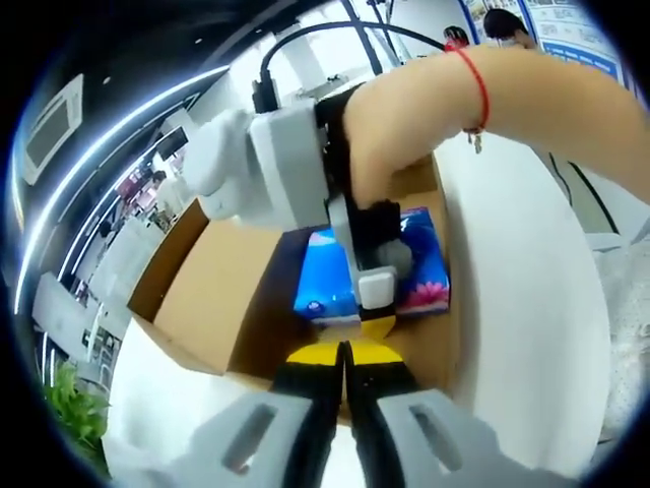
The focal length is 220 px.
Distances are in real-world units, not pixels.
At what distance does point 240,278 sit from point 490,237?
27.2cm

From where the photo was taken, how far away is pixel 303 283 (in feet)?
0.650

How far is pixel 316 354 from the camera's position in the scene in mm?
93

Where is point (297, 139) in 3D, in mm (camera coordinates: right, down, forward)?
(-20, -48, 87)

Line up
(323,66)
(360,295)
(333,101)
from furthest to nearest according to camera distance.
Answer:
1. (323,66)
2. (360,295)
3. (333,101)

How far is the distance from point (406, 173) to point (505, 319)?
21.5cm

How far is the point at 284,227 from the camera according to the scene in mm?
112

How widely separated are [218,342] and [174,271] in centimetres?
13.8

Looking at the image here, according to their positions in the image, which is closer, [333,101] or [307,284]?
[333,101]

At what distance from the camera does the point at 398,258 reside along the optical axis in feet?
0.428

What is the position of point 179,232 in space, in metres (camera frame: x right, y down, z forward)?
(-0.213, -0.019, 0.223)

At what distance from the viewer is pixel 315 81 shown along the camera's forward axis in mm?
3373

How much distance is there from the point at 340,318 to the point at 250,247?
114 mm

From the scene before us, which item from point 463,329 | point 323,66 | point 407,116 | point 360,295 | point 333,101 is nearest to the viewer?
point 407,116

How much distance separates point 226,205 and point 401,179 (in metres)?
0.238

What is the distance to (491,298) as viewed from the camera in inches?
6.48

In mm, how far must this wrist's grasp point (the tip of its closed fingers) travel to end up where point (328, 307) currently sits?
52

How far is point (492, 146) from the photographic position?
0.309 metres

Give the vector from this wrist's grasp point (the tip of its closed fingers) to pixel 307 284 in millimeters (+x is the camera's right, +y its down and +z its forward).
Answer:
(-28, -16, 71)

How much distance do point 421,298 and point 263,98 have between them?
173mm

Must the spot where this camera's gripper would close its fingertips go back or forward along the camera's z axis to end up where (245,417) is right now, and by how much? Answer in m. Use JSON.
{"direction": "back", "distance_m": 0.081}

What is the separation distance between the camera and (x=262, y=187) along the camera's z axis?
0.101m

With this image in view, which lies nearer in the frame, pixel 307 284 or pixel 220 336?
pixel 220 336

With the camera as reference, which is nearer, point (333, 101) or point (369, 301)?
point (333, 101)

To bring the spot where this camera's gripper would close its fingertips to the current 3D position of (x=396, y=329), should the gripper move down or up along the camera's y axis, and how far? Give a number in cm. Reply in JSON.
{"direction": "down", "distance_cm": 2.4}

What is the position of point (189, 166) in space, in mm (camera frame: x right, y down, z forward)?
(-78, -41, 84)

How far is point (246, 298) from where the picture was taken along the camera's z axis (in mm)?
165
